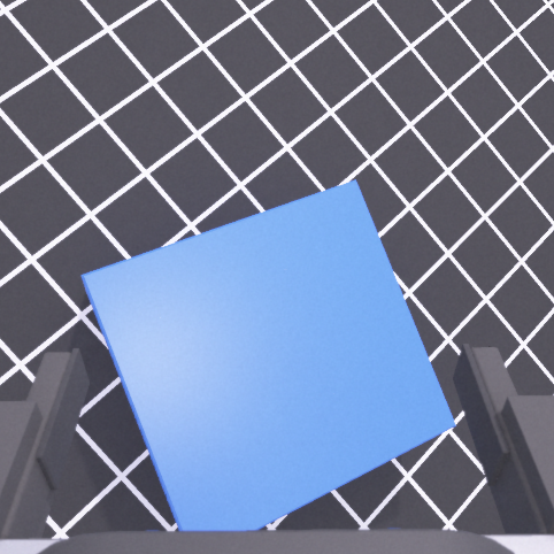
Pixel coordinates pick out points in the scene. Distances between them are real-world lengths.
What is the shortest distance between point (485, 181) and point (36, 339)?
239mm

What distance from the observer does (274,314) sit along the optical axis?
0.737 ft

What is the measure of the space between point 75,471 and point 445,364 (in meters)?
0.18

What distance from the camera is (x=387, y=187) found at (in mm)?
298

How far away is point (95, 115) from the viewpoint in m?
0.26

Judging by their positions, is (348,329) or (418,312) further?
(418,312)

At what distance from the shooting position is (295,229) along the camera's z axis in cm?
23.2

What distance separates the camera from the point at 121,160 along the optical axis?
0.859ft

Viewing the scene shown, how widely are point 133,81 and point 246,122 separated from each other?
56 mm

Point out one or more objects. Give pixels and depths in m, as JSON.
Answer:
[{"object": "box", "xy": [268, 360], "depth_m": 0.221}]

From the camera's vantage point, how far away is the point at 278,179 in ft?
0.93

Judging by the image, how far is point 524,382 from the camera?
303mm

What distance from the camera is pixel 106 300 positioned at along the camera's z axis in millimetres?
208

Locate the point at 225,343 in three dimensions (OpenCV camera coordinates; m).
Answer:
(-0.019, 0.025, 0.218)

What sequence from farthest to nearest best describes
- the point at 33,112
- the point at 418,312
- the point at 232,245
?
the point at 418,312
the point at 33,112
the point at 232,245

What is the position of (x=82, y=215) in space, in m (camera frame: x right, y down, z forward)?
(-0.086, -0.027, 0.253)

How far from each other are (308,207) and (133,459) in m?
0.13

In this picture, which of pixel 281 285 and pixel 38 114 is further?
pixel 38 114
